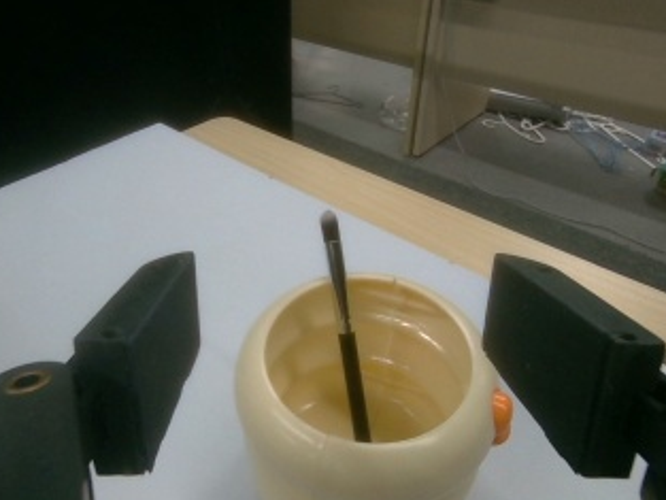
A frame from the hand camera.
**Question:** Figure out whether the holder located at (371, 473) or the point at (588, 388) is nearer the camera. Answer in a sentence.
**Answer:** Between the point at (588, 388) and the holder located at (371, 473), the one that comes first in depth is the point at (588, 388).

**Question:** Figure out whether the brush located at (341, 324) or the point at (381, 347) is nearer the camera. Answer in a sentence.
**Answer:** Between the point at (381, 347) and the brush located at (341, 324), the one that comes first in depth is the brush located at (341, 324).

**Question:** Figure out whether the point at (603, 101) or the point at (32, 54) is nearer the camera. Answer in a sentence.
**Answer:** Between the point at (32, 54) and the point at (603, 101), the one that comes first in depth is the point at (32, 54).

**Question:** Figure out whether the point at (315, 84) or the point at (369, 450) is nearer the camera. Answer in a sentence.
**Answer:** Between the point at (369, 450) and the point at (315, 84), the one that comes first in depth is the point at (369, 450).

